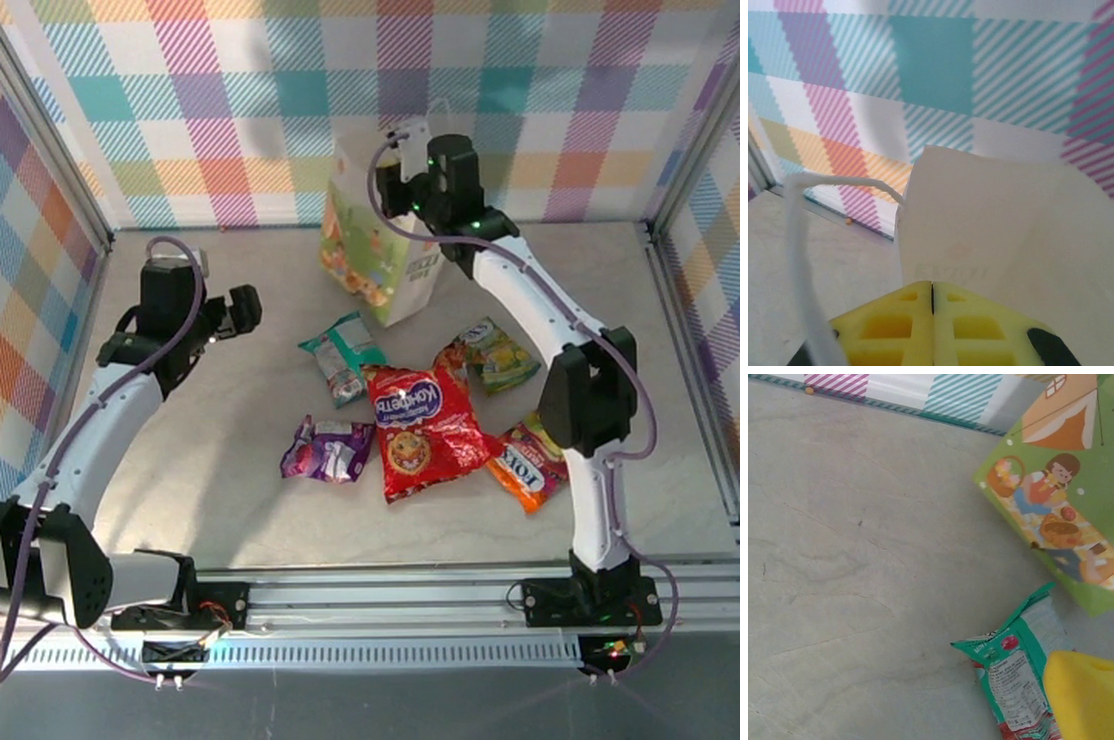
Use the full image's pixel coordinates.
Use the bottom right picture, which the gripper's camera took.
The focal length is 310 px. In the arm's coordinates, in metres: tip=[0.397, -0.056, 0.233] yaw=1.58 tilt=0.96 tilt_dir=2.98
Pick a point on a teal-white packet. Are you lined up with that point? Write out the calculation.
Teal-white packet: at (1013, 673)
Spot straight below the gripper: (834, 699)
Error right in the picture: about 0.150 m
Error up in the picture: about 0.021 m
Picture right, in the arm's axes = (cos(yaw), sin(yaw)) = (cos(1.58), sin(1.58)) = (-0.009, 1.000)
Picture up, in the arm's axes = (-sin(yaw), cos(yaw)) = (-1.000, -0.009)
Move = error right * picture right + error up * picture up = 0.150 * (-0.009, 1.000) + 0.021 * (-1.000, -0.009) = (-0.022, 0.150) m
Target = tip + move = (0.397, -0.056) + (-0.022, 0.150) = (0.375, 0.094) m
Length of the move = sqrt((-0.022)^2 + 0.150^2) = 0.152 m
Lined up (within 0.02 m)? 0.152 >= 0.02, so no
